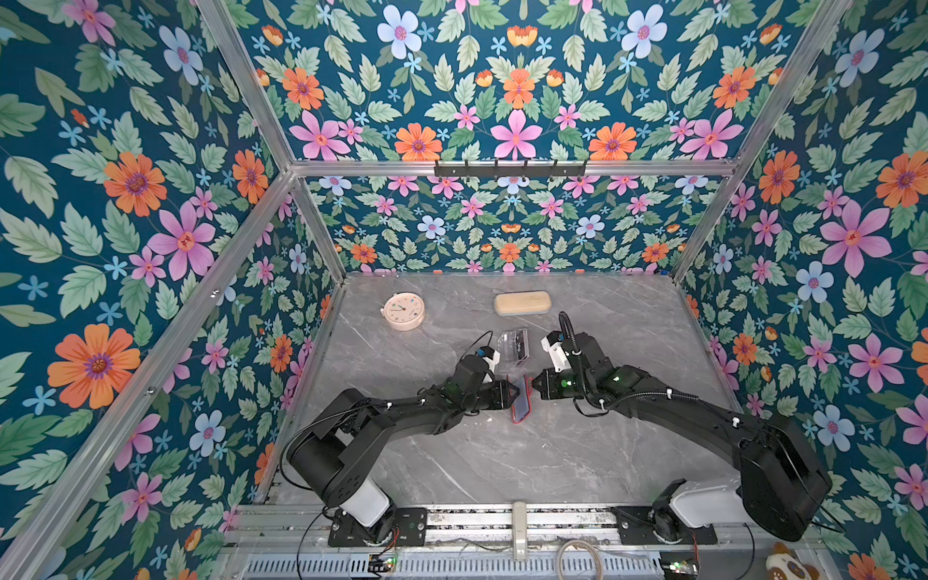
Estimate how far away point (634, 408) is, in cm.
58.7
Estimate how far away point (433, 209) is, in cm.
107.4
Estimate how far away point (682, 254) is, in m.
1.197
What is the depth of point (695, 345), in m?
1.049
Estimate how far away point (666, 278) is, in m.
1.223
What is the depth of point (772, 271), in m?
0.863
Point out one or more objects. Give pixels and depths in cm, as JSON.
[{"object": "clear acrylic card stand", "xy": [515, 342], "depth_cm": 99.8}, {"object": "beige glasses case", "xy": [506, 303], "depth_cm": 110.3}, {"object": "white rail clip", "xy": [519, 508], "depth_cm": 74.4}, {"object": "pink round alarm clock", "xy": [405, 311], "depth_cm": 110.6}, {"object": "aluminium front rail", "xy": [549, 523], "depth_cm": 77.2}]
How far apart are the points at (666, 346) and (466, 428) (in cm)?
63.0
